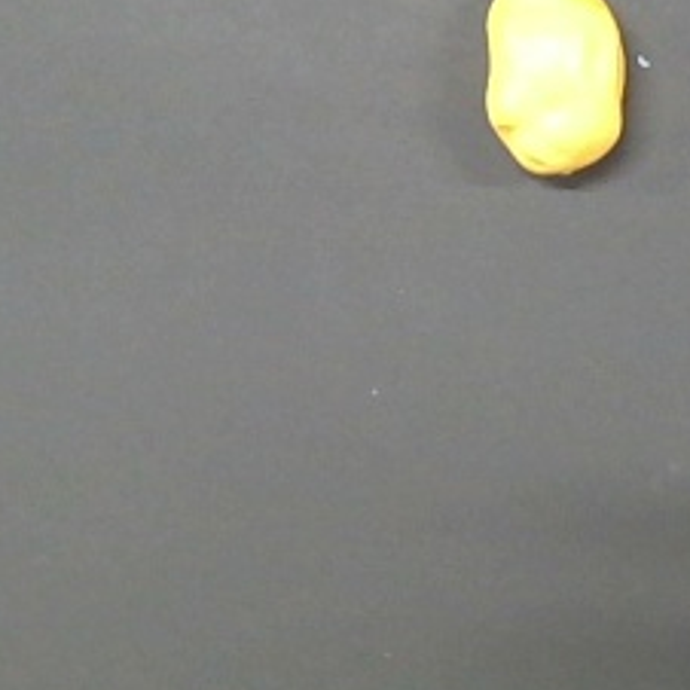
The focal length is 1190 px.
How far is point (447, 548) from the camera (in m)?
0.629
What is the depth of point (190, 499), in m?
0.633
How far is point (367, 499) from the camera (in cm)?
62.7
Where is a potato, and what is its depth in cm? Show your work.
Location: (554, 74)
Opposite edges: (486, 73), (627, 73)
Span in pixels = 627 - 486 = 141 px
Real span: about 6.5 cm
Depth = focal length * real span / span in pixels = 1190 * 6.5 / 141 = 54.9 cm
